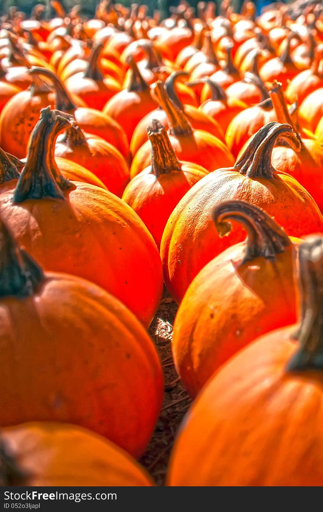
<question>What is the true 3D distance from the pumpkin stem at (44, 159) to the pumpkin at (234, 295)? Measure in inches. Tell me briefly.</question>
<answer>Roughly 12 inches.</answer>
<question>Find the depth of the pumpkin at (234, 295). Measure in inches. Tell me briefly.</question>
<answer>Estimated at 37 inches.</answer>
